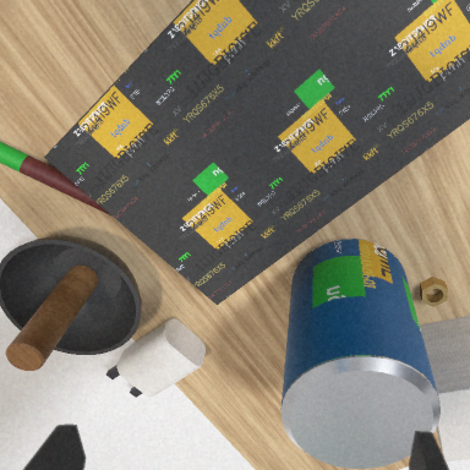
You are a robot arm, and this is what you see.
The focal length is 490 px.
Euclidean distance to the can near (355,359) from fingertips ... 11.7cm.
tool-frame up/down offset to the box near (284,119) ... 2.1cm up.
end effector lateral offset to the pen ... 13.7cm left.
